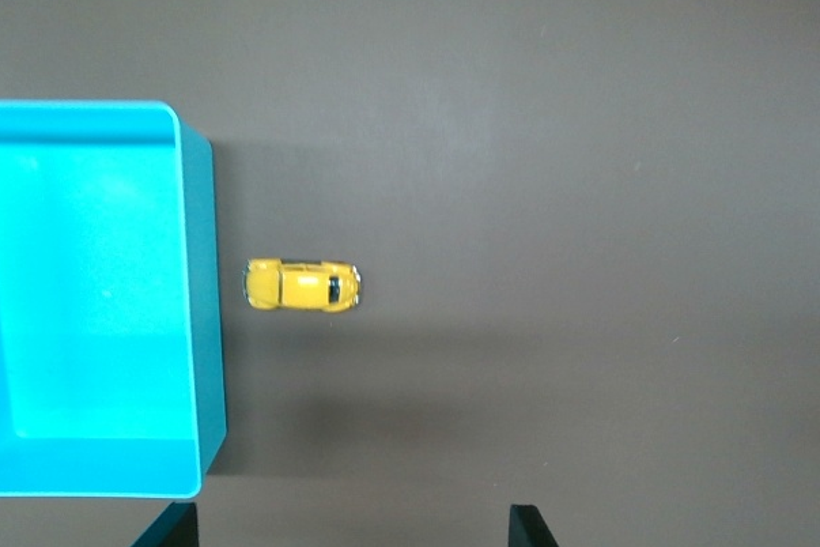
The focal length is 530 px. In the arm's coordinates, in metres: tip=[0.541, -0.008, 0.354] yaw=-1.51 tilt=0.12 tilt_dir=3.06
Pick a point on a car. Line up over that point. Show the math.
Car: pixel (303, 285)
Spot straight below the gripper: (384, 305)
Gap right in the image ≈ -0.072 m
Gap up in the image ≈ 0.026 m
Image right, in the arm's axes = (cos(yaw), sin(yaw)) = (cos(-1.51), sin(-1.51)) = (0.061, -0.998)
Image up, in the arm's axes = (-sin(yaw), cos(yaw)) = (0.998, 0.061)
Move = gap right * image right + gap up * image up = -0.072 * (0.061, -0.998) + 0.026 * (0.998, 0.061) = (0.022, 0.073) m
New position = tip + move = (0.541, -0.008) + (0.022, 0.073) = (0.563, 0.065) m
Length of the move = sqrt(0.022^2 + 0.073^2) = 0.076 m
Lined up already (within 0.02 m)? 0.076 >= 0.02, so no
